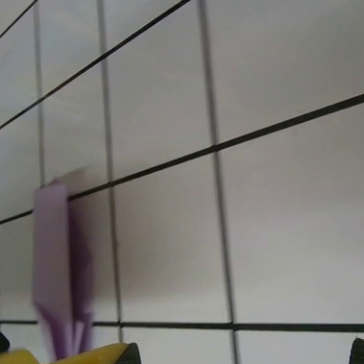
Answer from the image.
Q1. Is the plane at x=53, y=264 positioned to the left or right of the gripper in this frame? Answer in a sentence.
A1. In the photo, the plane at x=53, y=264 is found to the left of the gripper.

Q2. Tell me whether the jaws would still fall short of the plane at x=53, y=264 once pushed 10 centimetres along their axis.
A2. Yes.

